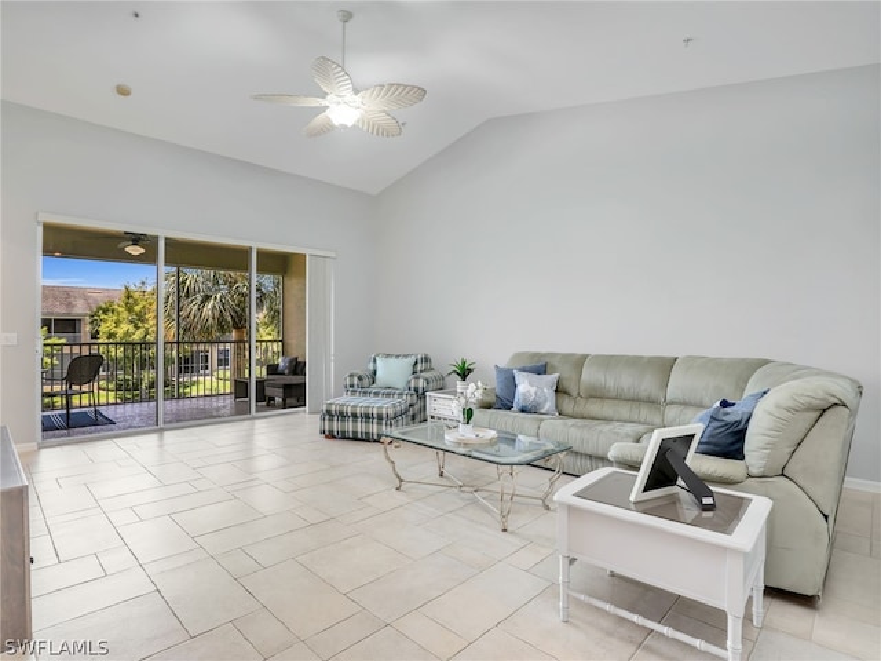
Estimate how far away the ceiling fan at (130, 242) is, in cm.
543.4
